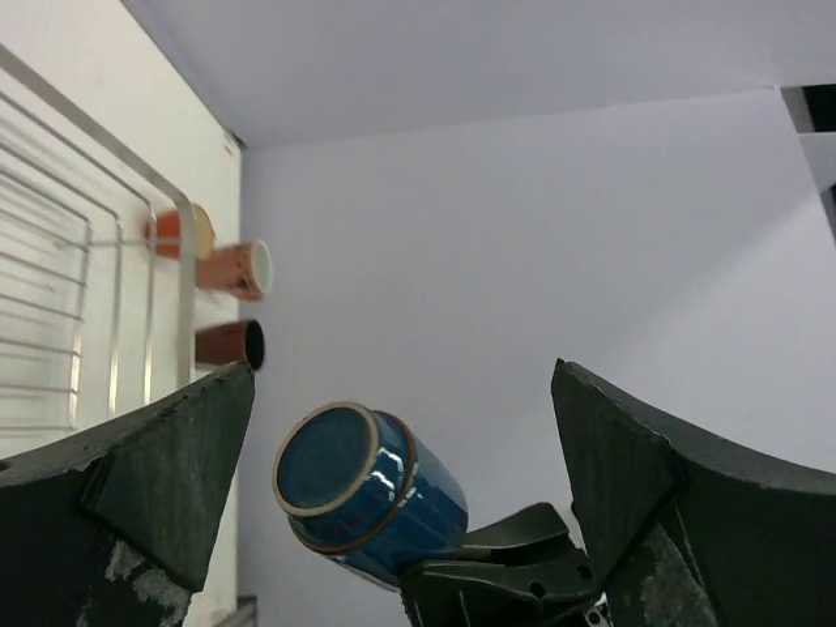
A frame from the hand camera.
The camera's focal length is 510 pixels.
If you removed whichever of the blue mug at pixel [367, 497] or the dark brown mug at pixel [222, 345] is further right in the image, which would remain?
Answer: The dark brown mug.
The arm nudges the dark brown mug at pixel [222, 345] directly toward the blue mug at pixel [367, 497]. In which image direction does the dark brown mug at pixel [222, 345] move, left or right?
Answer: Right.
